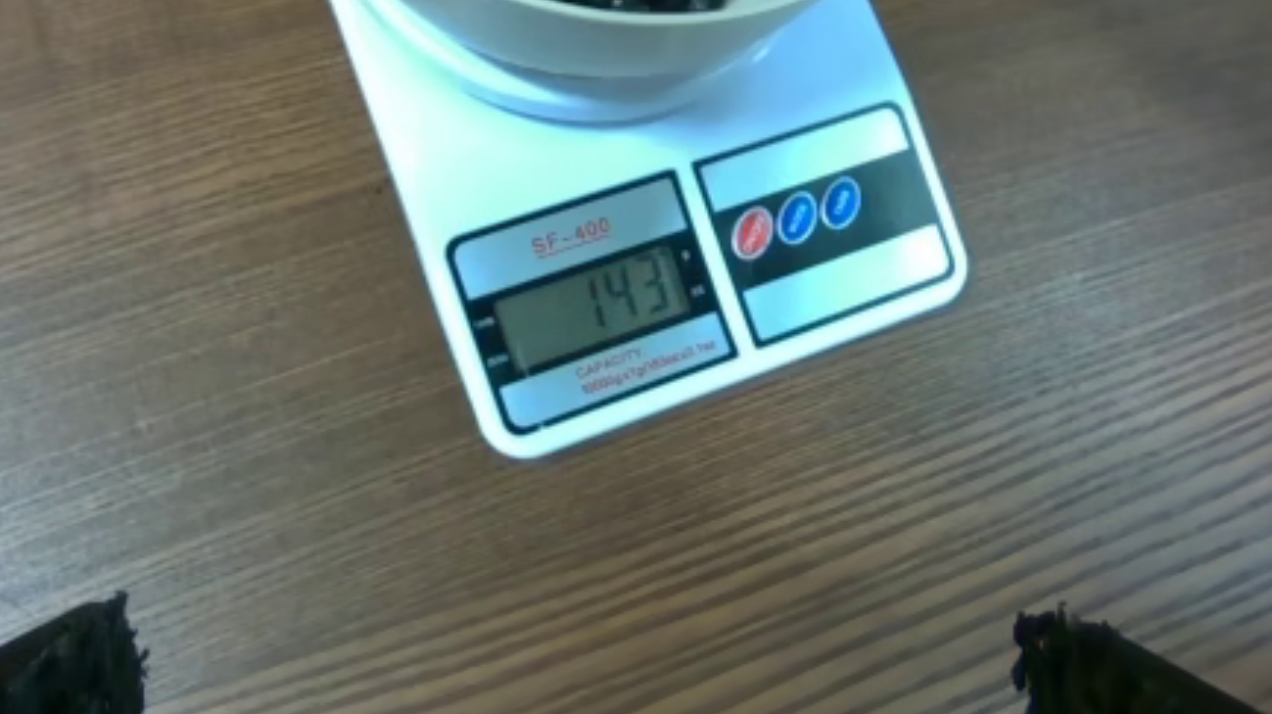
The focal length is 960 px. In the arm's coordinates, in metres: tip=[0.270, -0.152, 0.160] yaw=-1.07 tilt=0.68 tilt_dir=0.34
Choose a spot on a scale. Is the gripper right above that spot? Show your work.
Scale: pixel (838, 280)
Spot straight below the gripper: (515, 579)
Gap right in the image ≈ 0.090 m
Gap up in the image ≈ 0.084 m
Image right, in the arm's axes = (cos(yaw), sin(yaw)) = (cos(-1.07), sin(-1.07)) = (0.480, -0.877)
Image up, in the arm's axes = (-sin(yaw), cos(yaw)) = (0.877, 0.480)
Move = gap right × image right + gap up × image up = 0.090 × (0.480, -0.877) + 0.084 × (0.877, 0.480) = (0.117, -0.039) m
Goal = tip + move = (0.270, -0.152) + (0.117, -0.039) = (0.387, -0.191) m
Distance to move = √(0.117² + (-0.039)²) = 0.123 m
Lined up (within 0.02 m)? 0.123 ≥ 0.02, so no
